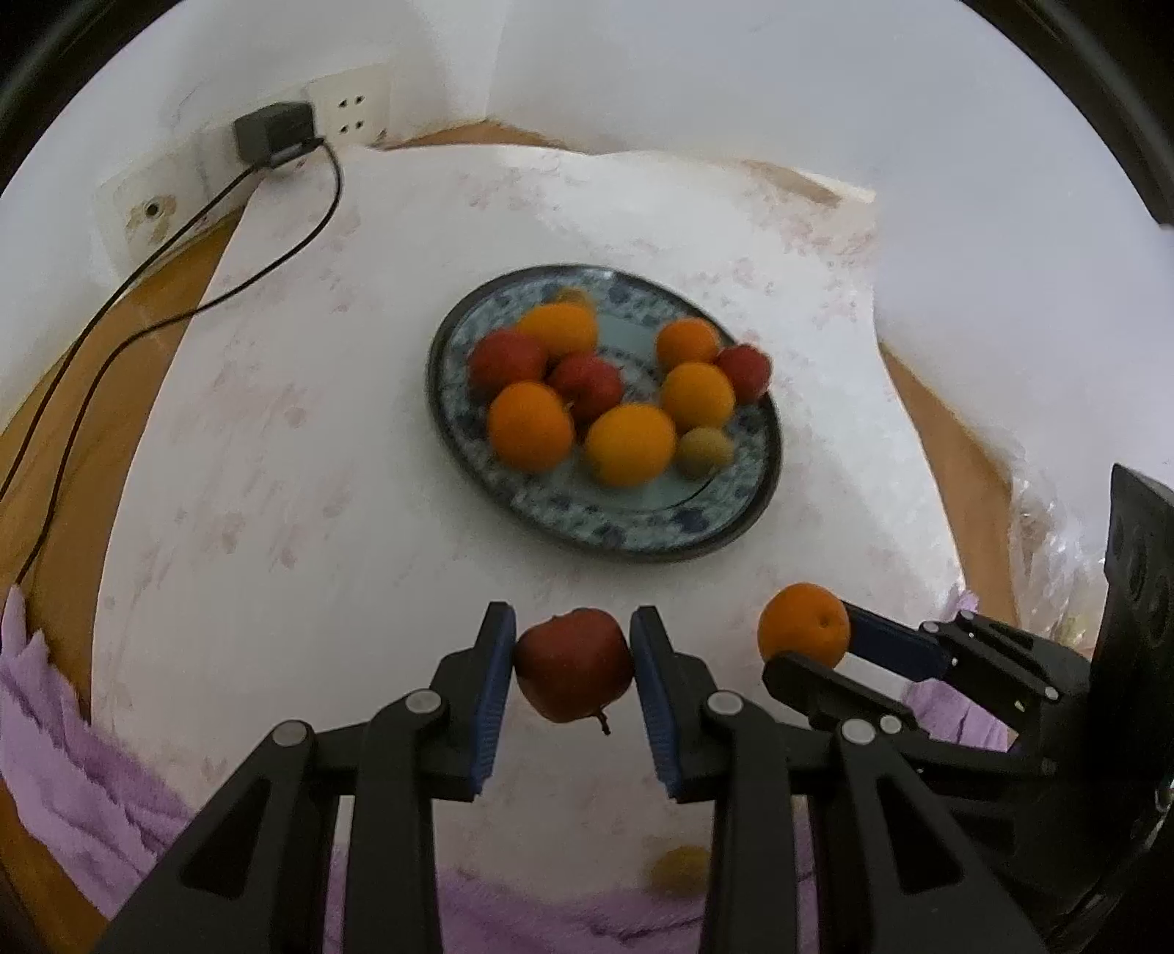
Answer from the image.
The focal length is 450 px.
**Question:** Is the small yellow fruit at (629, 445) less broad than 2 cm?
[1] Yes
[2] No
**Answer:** [2]

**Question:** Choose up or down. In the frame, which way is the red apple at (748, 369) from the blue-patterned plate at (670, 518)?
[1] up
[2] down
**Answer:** [1]

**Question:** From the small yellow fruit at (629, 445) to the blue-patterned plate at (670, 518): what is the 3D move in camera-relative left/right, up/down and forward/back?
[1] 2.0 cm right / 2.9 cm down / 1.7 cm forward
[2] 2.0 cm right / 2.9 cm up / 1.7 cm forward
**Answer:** [1]

